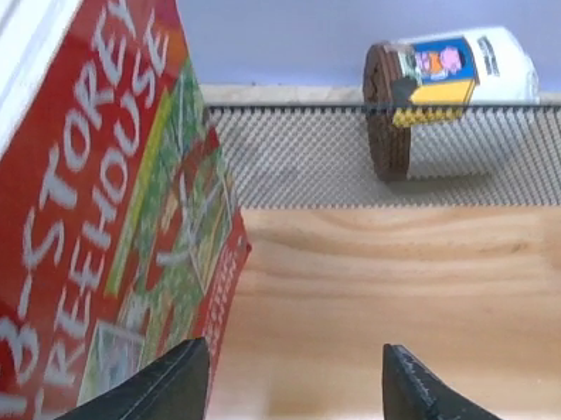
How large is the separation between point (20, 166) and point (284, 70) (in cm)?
48.4

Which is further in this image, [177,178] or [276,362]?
[276,362]

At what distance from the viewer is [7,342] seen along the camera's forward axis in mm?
111

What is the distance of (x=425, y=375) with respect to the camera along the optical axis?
11.1cm

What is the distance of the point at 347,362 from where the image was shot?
27.0 cm

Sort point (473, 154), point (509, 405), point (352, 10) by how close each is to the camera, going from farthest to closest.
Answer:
1. point (352, 10)
2. point (473, 154)
3. point (509, 405)

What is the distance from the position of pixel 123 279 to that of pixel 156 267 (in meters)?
0.02

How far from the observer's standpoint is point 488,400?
0.833ft

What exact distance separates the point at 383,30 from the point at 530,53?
0.14 meters

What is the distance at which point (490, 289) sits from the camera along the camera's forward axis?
28.1 cm

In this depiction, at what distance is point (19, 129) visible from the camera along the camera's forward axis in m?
0.10

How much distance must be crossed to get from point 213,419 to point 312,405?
0.05 m

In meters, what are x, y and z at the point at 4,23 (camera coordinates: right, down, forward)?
(-0.054, -0.036, 0.116)

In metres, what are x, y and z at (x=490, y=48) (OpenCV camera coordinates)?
(0.167, -0.128, 0.439)

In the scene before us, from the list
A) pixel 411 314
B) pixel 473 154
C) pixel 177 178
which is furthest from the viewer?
pixel 473 154

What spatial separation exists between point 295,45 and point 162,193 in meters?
0.40

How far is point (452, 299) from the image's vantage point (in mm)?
281

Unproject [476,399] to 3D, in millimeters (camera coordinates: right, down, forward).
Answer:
(96, 92, 255)

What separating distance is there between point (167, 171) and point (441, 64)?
0.32 m

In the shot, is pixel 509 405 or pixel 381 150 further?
pixel 381 150

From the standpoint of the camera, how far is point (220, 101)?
0.57 m

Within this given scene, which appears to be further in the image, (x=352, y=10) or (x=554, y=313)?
(x=352, y=10)

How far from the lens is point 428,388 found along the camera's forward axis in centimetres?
10.2
